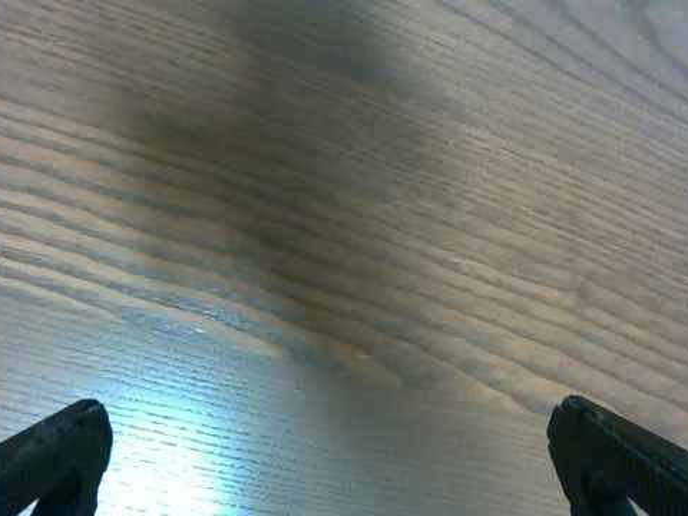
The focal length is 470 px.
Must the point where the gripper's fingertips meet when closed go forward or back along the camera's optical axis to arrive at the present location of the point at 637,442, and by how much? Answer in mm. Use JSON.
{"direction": "back", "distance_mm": 20}

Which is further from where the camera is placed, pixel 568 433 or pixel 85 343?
pixel 85 343

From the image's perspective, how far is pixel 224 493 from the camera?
214mm

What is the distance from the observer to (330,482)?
0.23 meters

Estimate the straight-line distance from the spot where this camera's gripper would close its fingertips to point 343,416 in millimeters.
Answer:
142

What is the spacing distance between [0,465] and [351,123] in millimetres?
204

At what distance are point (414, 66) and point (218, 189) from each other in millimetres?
122

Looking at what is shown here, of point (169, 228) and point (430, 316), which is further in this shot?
point (430, 316)

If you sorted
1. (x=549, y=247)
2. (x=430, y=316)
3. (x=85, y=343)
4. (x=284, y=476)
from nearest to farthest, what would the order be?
(x=85, y=343), (x=284, y=476), (x=430, y=316), (x=549, y=247)

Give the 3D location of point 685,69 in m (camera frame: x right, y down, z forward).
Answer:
(0.214, -0.118, 0.294)

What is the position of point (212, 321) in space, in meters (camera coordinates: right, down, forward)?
(-0.061, 0.030, 0.215)

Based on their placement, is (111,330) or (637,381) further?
(637,381)

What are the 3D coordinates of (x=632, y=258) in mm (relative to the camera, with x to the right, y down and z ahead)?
(171, 0, 279)

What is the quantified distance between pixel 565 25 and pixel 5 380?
0.34 m

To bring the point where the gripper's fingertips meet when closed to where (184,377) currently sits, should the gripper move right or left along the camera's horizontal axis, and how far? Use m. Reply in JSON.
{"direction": "left", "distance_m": 0.070}

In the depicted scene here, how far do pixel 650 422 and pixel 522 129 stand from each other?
0.19 meters

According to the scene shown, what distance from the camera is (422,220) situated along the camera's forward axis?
24.4 centimetres

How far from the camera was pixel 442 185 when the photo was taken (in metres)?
0.25

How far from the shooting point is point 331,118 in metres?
0.23

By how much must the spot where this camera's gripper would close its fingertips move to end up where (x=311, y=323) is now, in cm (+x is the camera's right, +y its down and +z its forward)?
(-1.3, -0.2, 13.2)

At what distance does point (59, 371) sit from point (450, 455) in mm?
193

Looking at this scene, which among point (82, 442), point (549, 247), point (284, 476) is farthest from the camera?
point (549, 247)

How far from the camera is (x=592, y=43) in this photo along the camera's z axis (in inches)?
10.88

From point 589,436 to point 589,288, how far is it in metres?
0.21

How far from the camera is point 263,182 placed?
0.731 ft

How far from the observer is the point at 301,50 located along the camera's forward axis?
0.755 feet

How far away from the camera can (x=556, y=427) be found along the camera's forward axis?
3.75 inches
